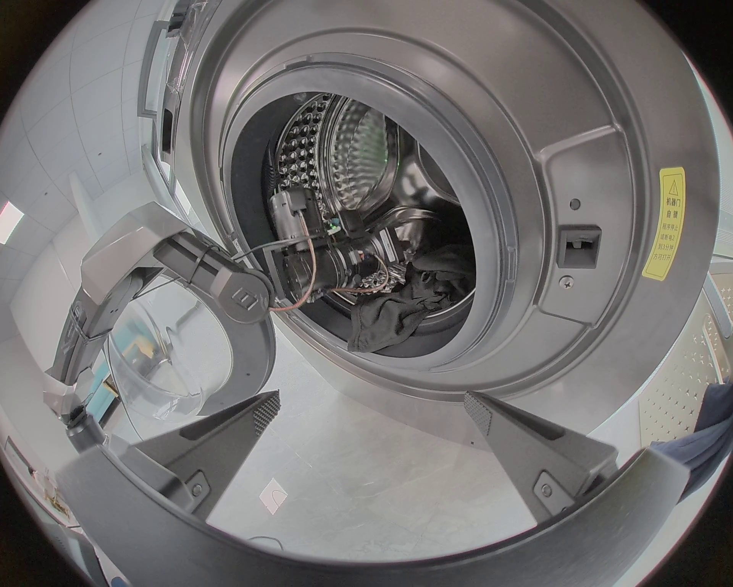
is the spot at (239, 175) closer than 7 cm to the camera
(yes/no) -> no
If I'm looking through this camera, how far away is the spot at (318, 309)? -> about 32.6 cm
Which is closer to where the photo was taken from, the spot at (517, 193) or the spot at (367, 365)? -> the spot at (517, 193)
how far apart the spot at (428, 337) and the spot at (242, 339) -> about 31.6 cm
